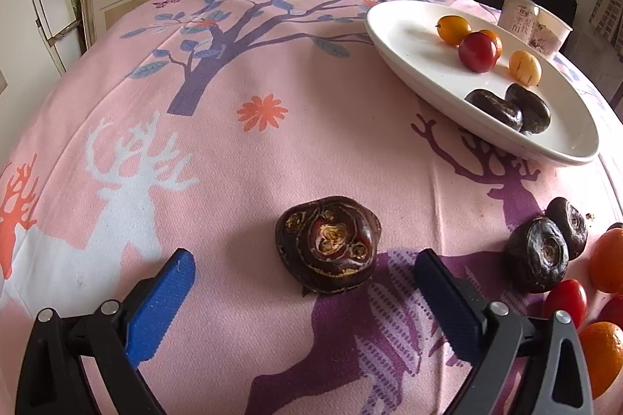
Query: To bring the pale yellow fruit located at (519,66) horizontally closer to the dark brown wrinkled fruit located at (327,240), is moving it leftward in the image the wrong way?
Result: no
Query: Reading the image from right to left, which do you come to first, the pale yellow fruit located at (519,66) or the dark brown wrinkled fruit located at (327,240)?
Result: the pale yellow fruit
